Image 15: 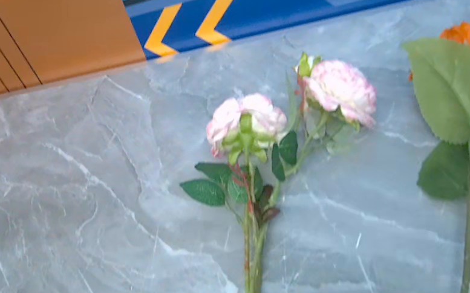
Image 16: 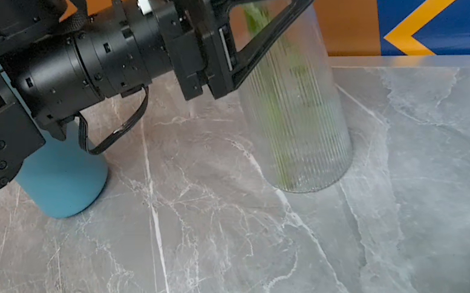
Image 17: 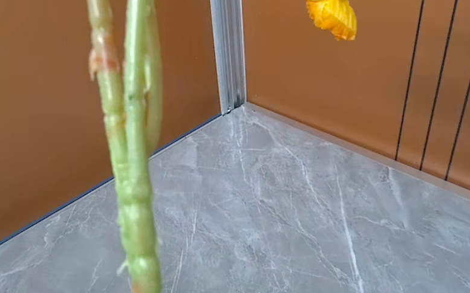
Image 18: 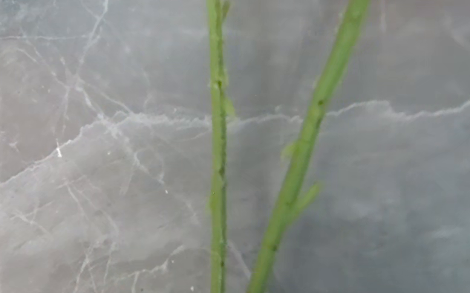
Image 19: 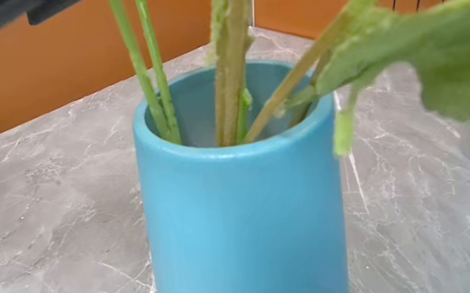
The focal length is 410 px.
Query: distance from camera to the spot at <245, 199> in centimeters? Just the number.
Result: 12.4
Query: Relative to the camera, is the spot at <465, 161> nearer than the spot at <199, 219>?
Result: No
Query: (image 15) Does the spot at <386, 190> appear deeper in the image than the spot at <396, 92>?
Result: No
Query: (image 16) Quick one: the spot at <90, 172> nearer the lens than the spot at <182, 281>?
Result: No
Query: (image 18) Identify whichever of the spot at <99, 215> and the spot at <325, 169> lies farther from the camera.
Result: spot at <99, 215>
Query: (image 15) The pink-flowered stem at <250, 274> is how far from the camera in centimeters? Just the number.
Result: 31.9
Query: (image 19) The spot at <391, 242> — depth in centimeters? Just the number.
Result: 38.6
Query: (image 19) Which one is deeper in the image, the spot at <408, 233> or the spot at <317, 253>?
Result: spot at <408, 233>
